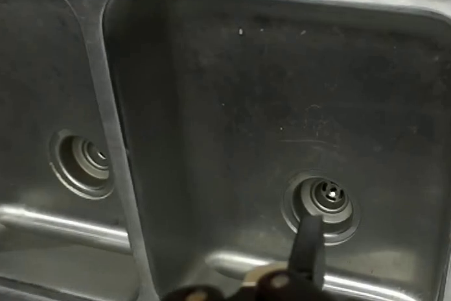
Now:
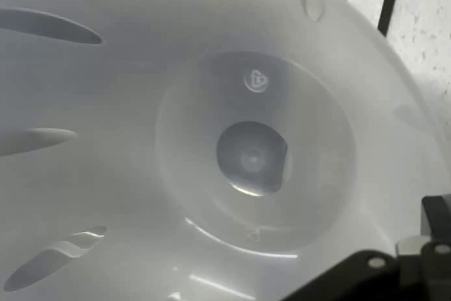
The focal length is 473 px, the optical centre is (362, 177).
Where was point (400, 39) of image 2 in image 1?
out of view
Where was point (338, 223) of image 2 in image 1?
out of view
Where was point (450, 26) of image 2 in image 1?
out of view
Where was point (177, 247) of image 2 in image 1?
out of view
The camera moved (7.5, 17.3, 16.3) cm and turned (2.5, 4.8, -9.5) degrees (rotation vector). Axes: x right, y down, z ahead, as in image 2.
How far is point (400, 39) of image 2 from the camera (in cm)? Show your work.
Match in image 1: out of view, so can't triangulate
Depth by eye ≈ 27.9 cm
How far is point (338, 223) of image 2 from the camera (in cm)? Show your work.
Match in image 1: out of view, so can't triangulate
Depth by eye ≈ 24.8 cm
